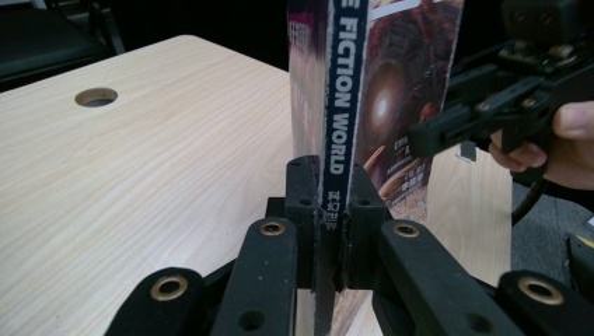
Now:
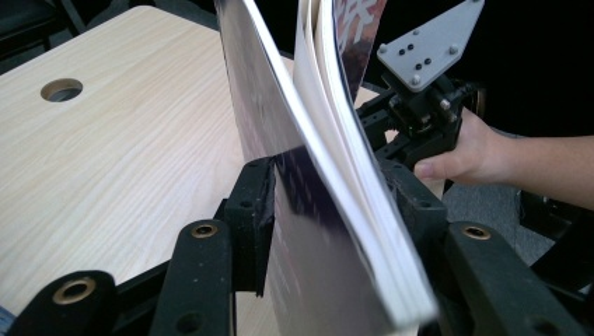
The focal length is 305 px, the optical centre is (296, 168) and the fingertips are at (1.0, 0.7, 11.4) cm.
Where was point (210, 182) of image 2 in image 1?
[240, 198]
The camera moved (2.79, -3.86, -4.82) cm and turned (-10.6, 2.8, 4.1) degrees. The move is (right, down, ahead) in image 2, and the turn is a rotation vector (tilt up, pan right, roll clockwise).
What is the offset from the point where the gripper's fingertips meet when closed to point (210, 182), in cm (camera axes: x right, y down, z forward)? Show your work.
In image 1: (240, 198)
Lens distortion: small
Without the rotation = (240, 198) rotated by (10.6, -2.8, -4.1) degrees = (225, 146)
Disparity in y = 146 - 182 = -36 px
Pixels from centre = 146 - 168 = -22 px
Depth = (focal length * move down - pixels from centre * move ahead) / disparity = (305 * (-3.86) - (-22) * (-4.82)) / (-36) = (-1177.3 - 106.04) / (-36) = -1283.34 / (-36) = 35.6 cm
Right of the camera = (x - centre x) * depth / focal length = (210 - 296) * 35.6 / 305 = -10.0 cm
Down from the camera = (y - centre y) * depth / focal length = (182 - 168) * 35.6 / 305 = 1.6 cm
From the fingertips = (right, down, depth) - fingertips = (-10.0, 1.6, 35.6) - (1.0, 0.7, 11.4) = (-11.0, 0.9, 24.2) cm
Would closing now pinch that exact spot? no
